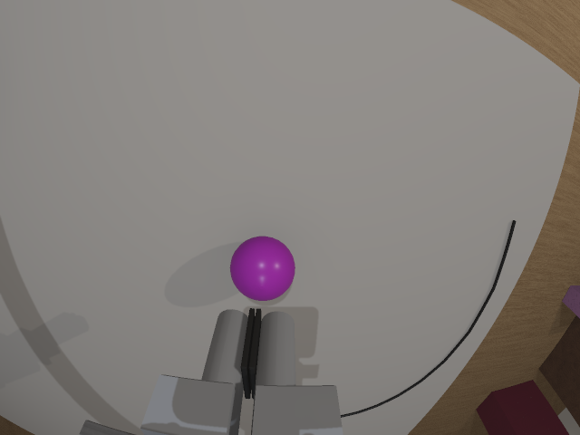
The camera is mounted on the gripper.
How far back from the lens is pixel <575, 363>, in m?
1.158
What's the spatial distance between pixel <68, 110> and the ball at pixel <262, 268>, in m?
0.178
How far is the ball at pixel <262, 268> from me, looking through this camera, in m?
0.171
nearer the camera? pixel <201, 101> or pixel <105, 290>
pixel <201, 101>
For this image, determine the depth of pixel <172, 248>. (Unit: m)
0.207
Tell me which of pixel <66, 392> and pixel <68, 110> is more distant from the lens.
pixel <66, 392>
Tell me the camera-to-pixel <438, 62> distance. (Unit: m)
0.164
